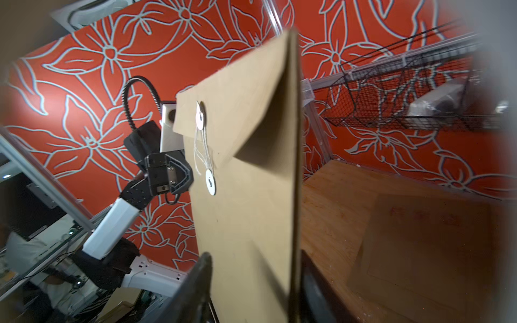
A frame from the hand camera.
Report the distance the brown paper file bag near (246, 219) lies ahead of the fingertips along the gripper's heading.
Looking down the gripper's axis, the fingertips are behind the brown paper file bag near (246, 219) by 1.3 cm.
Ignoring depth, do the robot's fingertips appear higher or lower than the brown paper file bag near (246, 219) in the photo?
In the photo, the robot's fingertips appear lower than the brown paper file bag near (246, 219).
